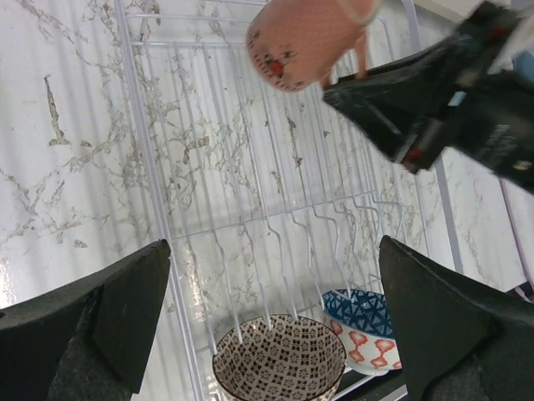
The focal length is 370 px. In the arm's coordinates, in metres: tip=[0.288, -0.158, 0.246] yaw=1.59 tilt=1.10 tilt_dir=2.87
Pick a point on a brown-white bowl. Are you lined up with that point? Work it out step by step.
Brown-white bowl: at (279, 378)
Where the gripper would land if it went straight down: (157, 252)
Gap right in the picture ≈ 0.113 m
Gap up in the picture ≈ -0.122 m
Picture right, in the arm's axes = (cos(yaw), sin(yaw)) = (cos(1.59), sin(1.59)) = (-0.019, 1.000)
Picture up, in the arm's axes = (-sin(yaw), cos(yaw)) = (-1.000, -0.019)
Move = gap right · picture right + gap up · picture up = 0.113 · (-0.019, 1.000) + (-0.122) · (-1.000, -0.019) = (0.120, 0.115) m
New position = tip + move = (0.288, -0.158) + (0.120, 0.115) = (0.408, -0.043) m
Length of the move = √(0.120² + 0.115²) = 0.166 m
Lined up (within 0.02 m)? 0.166 ≥ 0.02, so no
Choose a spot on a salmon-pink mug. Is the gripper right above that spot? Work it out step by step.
Salmon-pink mug: at (319, 19)
Where the gripper would land if it went straight down: (157, 252)
Gap right in the picture ≈ 0.061 m
Gap up in the picture ≈ 0.151 m
Picture right, in the arm's axes = (cos(yaw), sin(yaw)) = (cos(1.59), sin(1.59)) = (-0.019, 1.000)
Picture up, in the arm's axes = (-sin(yaw), cos(yaw)) = (-1.000, -0.019)
Move = gap right · picture right + gap up · picture up = 0.061 · (-0.019, 1.000) + 0.151 · (-1.000, -0.019) = (-0.152, 0.058) m
New position = tip + move = (0.288, -0.158) + (-0.152, 0.058) = (0.136, -0.100) m
Length of the move = √((-0.152)² + 0.058²) = 0.163 m
Lined up (within 0.02 m)? 0.163 ≥ 0.02, so no
